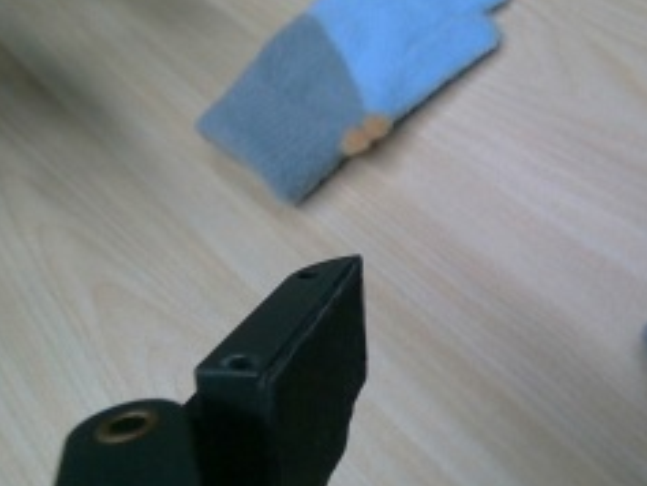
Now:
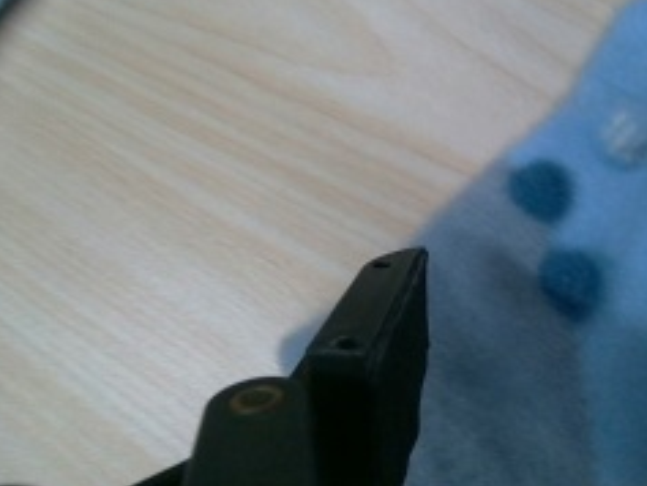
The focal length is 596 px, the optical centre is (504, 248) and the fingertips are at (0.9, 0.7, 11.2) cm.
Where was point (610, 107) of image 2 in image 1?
out of view
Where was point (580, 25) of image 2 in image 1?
out of view
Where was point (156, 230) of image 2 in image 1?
[530, 245]
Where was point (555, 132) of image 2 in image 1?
out of view
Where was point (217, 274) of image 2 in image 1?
[576, 282]
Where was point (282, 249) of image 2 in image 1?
[629, 270]
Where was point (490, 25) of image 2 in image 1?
out of view
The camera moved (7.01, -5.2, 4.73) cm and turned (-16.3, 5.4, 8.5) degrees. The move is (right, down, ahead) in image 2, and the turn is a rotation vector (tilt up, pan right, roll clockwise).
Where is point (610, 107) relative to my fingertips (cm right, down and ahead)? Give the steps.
In image 1: out of view, so can't triangulate
Estimated depth ≈ 13.1 cm
Right of the camera = (x - centre x) · depth / focal length = (610 - 504) · 13.1 / 596 = 2.3 cm
Down from the camera = (y - centre y) · depth / focal length = (107 - 248) · 13.1 / 596 = -3.1 cm
From the fingertips = (right, down, depth) - fingertips = (2.3, -3.1, 13.1) - (0.9, 0.7, 11.2) = (1.4, -3.8, 1.9) cm
Between the fingers? no
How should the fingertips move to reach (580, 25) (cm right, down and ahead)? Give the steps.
In image 1: out of view, so can't triangulate
Estimated depth ≈ 13.7 cm
Right of the camera = (x - centre x) · depth / focal length = (580 - 504) · 13.7 / 596 = 1.7 cm
Down from the camera = (y - centre y) · depth / focal length = (25 - 248) · 13.7 / 596 = -5.1 cm
From the fingertips = (right, down, depth) - fingertips = (1.7, -5.1, 13.7) - (0.9, 0.7, 11.2) = (0.8, -5.8, 2.5) cm
Between the fingers? no
